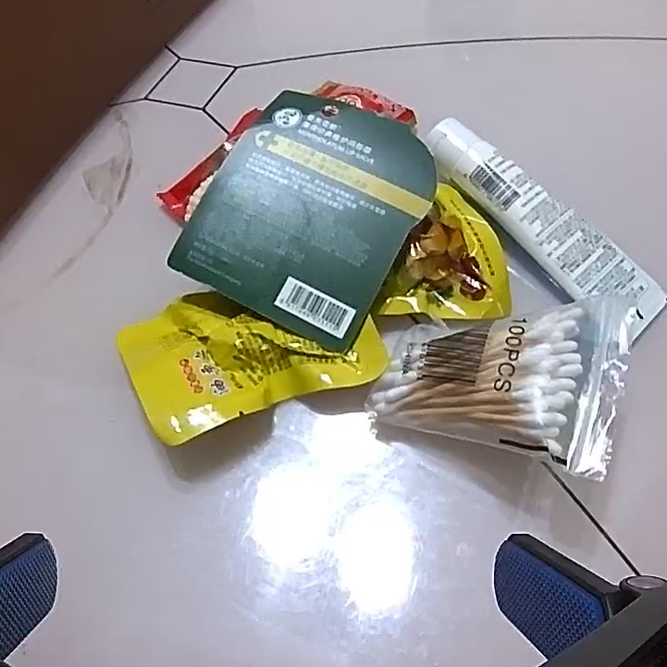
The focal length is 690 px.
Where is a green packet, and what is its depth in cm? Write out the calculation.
Pixel: (299, 228)
Endpoints: (225, 159), (396, 258)
Size in the image = √((396 - 225)² + (258 - 159)²) = 198 px
True size ≈ 9.0 cm
Depth = focal length × true size / size in the image = 690 × 9.0 / 198 = 31.4 cm
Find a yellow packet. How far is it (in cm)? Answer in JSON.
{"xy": [453, 265], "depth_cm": 30.5}
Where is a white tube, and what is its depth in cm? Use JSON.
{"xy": [582, 262], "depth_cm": 29.8}
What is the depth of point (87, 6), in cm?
35.5
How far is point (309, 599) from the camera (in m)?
0.259
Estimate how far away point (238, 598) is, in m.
0.263
